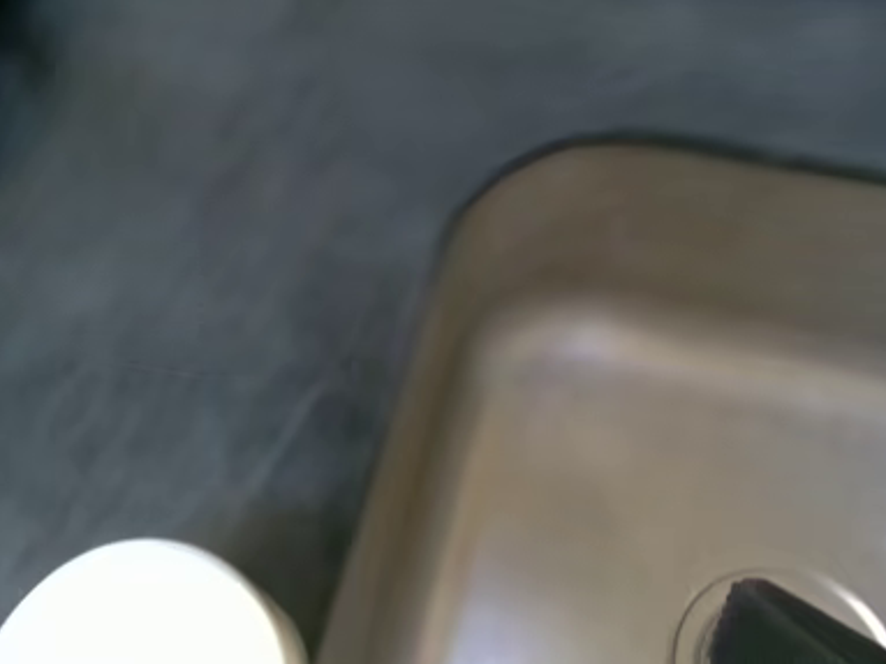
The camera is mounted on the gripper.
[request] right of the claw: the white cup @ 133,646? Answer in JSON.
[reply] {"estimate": false}
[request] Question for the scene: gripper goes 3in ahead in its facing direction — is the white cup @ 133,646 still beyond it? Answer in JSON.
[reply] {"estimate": false}
